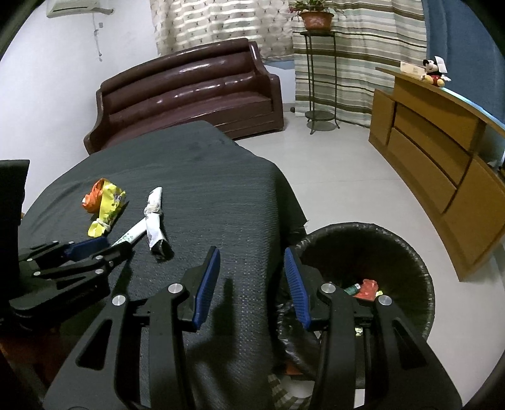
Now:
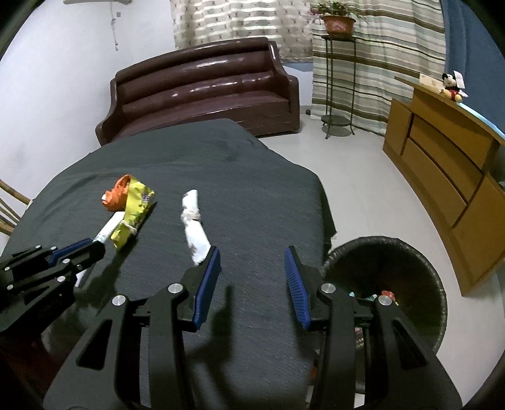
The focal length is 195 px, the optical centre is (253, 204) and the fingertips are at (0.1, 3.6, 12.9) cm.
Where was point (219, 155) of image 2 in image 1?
[189, 156]
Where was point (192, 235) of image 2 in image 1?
[150, 225]
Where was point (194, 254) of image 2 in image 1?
[150, 241]
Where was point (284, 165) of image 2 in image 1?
[247, 159]
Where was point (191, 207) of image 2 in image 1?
[153, 202]
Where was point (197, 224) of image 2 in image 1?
[156, 216]
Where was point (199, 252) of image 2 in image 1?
[153, 238]
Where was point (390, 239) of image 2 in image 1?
[365, 225]
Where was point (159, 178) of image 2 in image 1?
[133, 180]
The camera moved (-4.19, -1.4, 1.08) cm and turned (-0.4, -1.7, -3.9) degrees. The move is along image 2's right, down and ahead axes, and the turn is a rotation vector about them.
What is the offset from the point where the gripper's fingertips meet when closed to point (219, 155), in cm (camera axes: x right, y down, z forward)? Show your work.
Same point in image 1: (189, 156)
Lens distortion: too large to triangulate
Depth by eye ≈ 33.3 cm
Right of the camera ≈ -6.0 cm
Down from the camera ≈ -8.6 cm
From the fingertips = (right, down, depth) − fingertips = (-6.0, -8.6, 33.3) − (0.1, 3.6, 12.9) = (-6.1, -12.2, 20.4) cm
Between the fingers? no
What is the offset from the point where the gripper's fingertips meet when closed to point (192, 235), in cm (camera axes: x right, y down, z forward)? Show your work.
Same point in image 1: (150, 225)
Lens distortion: too large to triangulate
Depth by eye ≈ 16.1 cm
Right of the camera ≈ -5.3 cm
Down from the camera ≈ 2.6 cm
From the fingertips = (right, down, depth) − fingertips = (-5.3, 2.6, 16.1) − (0.1, 3.6, 12.9) = (-5.4, -1.0, 3.2) cm
Between the fingers? no
